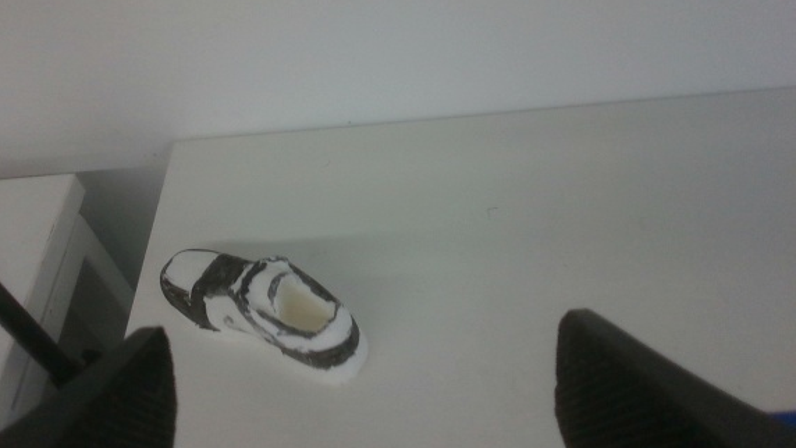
Who's closer to the camera, the shoe or the pale cabinet? Answer: shoe
In this image, is the shoe narrower than 13 cm? Answer: Yes.
